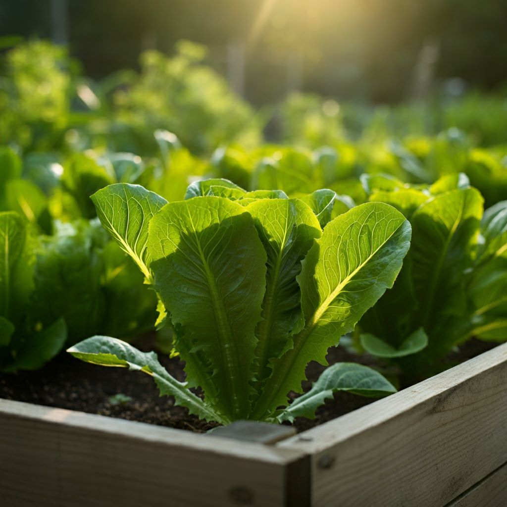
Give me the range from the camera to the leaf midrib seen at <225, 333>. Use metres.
From the lens, the leaf midrib seen at <225, 333> is about 0.92 m away.
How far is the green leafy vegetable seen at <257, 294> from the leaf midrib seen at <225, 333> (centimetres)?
The straight-line distance between the green leafy vegetable seen at <257, 294> and the leaf midrib seen at <225, 333> is 5 cm.
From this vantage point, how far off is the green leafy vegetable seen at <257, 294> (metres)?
The green leafy vegetable seen at <257, 294> appears at a camera distance of 0.90 m.
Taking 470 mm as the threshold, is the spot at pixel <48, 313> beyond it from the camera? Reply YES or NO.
YES.
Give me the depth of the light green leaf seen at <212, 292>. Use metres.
The camera sees the light green leaf seen at <212, 292> at a depth of 0.90 m.
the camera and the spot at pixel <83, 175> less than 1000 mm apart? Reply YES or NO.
NO.
